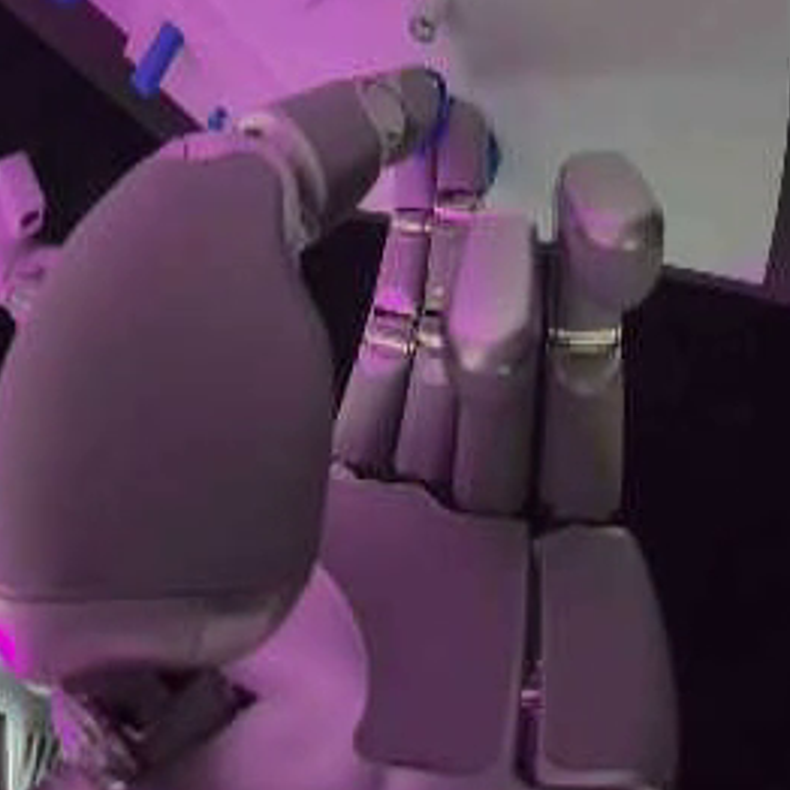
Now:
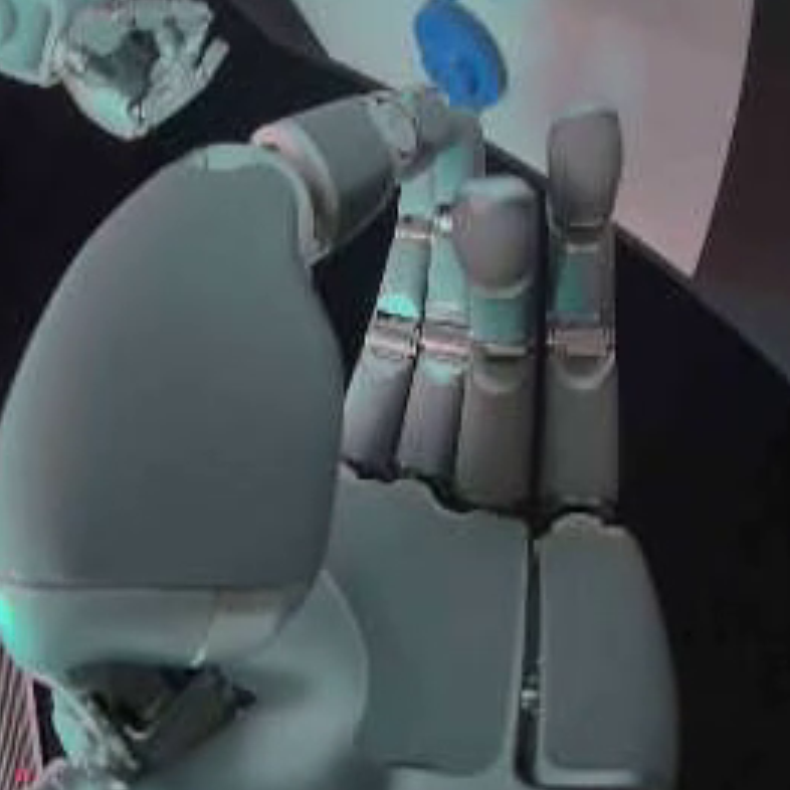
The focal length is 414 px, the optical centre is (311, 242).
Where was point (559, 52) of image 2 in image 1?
[555, 96]
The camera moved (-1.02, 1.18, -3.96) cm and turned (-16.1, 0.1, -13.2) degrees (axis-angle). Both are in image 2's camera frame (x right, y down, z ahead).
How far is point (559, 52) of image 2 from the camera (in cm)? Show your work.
Match in image 1: (555, 96)
Lens distortion: too large to triangulate
Depth: about 15.5 cm
